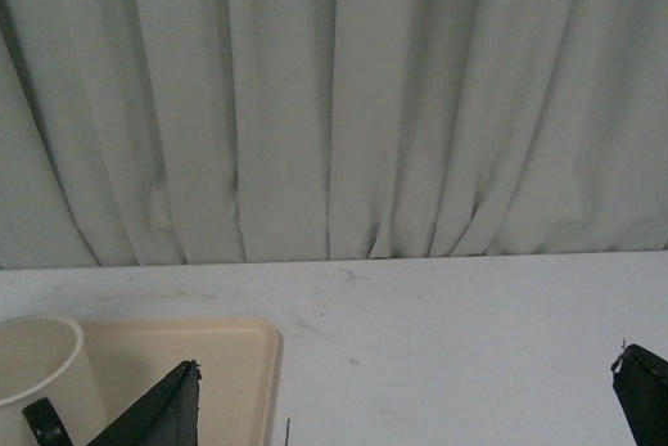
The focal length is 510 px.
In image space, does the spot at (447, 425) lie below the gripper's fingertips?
yes
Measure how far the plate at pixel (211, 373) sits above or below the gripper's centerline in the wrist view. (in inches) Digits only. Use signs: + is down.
10.2
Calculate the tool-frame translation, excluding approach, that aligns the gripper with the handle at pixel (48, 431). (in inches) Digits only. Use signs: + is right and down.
[-7.7, 7.4]
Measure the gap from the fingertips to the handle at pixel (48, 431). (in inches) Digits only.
12.0
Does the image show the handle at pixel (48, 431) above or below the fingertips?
below
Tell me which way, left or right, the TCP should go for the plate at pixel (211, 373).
left
